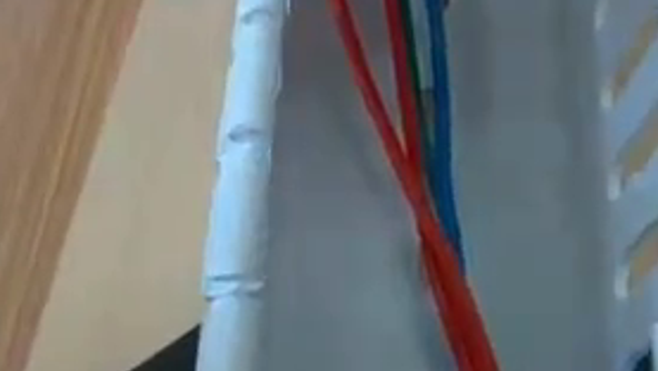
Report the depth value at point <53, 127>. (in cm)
Roughly 12.8 cm

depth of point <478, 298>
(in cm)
Roughly 12.1 cm

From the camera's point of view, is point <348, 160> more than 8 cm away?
Yes

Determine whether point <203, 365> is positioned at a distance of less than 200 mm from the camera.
Yes

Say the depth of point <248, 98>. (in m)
Roughly 0.084 m

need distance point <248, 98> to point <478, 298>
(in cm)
Roughly 5.6 cm

